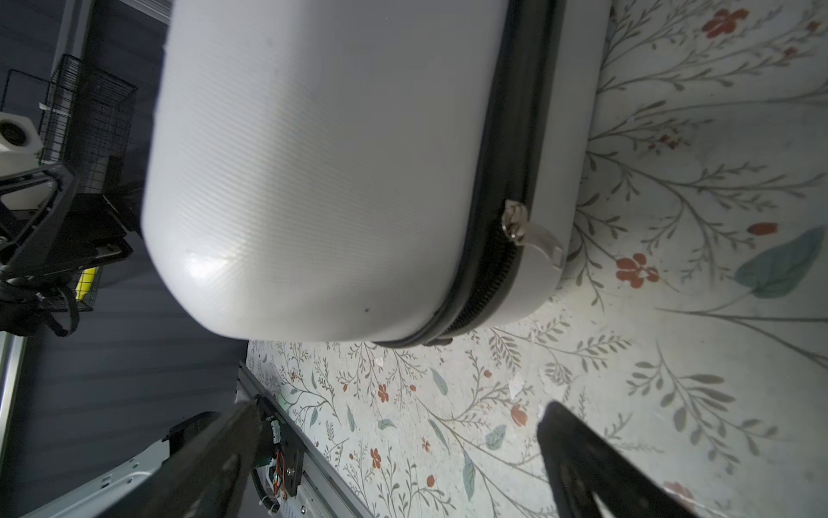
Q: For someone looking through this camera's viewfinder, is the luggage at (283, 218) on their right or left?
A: Left
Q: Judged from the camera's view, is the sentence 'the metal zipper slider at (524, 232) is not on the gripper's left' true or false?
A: True
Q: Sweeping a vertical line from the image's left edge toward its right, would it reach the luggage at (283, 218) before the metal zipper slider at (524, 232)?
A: Yes
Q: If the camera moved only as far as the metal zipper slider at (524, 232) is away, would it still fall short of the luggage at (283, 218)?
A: No
